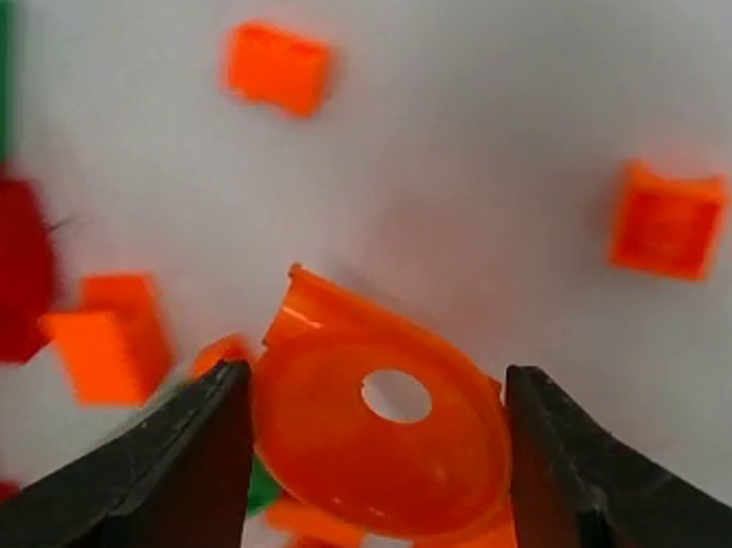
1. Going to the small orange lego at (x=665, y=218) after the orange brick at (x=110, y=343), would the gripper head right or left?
right
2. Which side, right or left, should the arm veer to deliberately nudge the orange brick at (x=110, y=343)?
left
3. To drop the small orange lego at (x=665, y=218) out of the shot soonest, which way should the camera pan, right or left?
left
